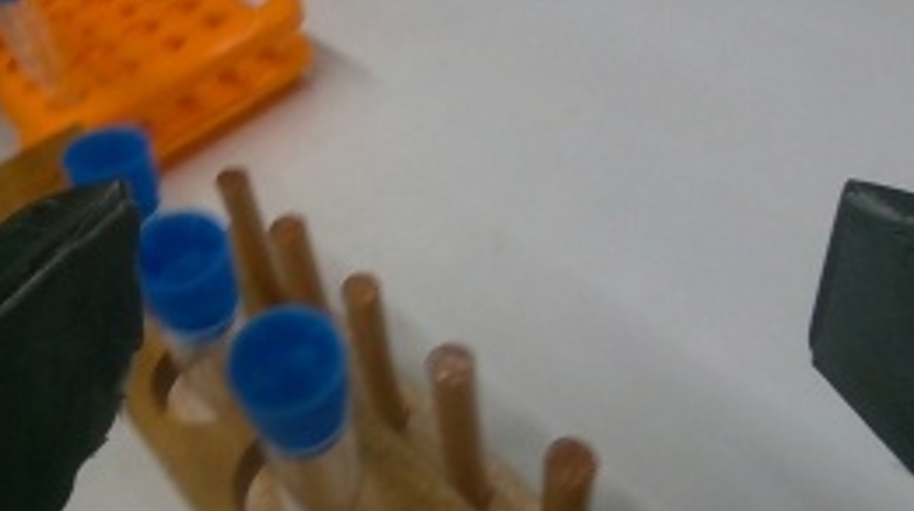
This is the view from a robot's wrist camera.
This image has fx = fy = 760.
Input: In standard image coordinates, is the x value of the orange rack seen at (173, 26) less than half the image width?
A. no
B. yes
Output: B.
Input: If this picture were projected onto a screen, which side would the blue-capped tube seen at (288, 358) be on for the audience in front: right or left?
A. left
B. right
Output: A.
